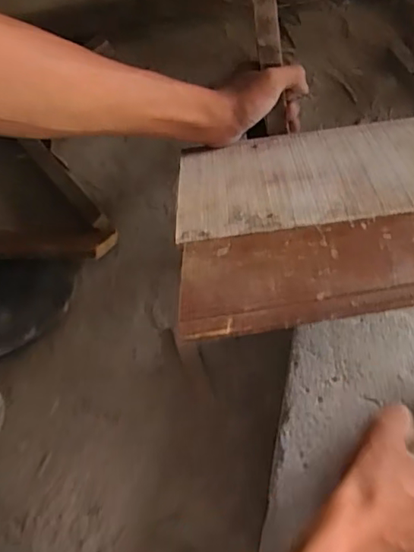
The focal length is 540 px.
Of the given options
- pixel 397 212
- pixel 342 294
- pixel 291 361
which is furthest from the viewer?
pixel 291 361

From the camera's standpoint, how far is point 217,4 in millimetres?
720

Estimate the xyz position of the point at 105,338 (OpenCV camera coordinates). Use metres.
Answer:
(-0.106, 0.060, 0.652)

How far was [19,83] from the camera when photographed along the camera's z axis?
36.6 cm

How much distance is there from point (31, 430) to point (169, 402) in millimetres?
137

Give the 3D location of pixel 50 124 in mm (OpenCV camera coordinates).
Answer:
(-110, -109, 394)

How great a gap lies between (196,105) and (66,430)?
361mm

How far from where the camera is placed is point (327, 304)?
36.7 cm

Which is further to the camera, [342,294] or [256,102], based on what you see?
[256,102]

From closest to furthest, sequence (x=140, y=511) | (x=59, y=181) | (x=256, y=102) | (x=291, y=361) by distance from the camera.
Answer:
(x=256, y=102) → (x=291, y=361) → (x=140, y=511) → (x=59, y=181)

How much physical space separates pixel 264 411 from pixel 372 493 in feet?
0.651

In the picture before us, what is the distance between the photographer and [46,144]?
70.7 cm

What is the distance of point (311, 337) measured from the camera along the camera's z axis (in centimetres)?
55.4

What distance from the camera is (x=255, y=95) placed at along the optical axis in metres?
0.474

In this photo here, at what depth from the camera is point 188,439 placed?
24.21 inches

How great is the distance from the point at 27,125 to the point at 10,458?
371 millimetres

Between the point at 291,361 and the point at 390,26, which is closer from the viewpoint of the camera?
the point at 291,361

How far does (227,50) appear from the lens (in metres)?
0.769

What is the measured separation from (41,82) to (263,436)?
402mm

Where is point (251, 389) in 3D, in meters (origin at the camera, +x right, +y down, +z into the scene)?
(0.050, 0.111, 0.604)

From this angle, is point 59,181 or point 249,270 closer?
point 249,270

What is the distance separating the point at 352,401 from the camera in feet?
1.749

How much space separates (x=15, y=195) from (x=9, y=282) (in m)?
0.125
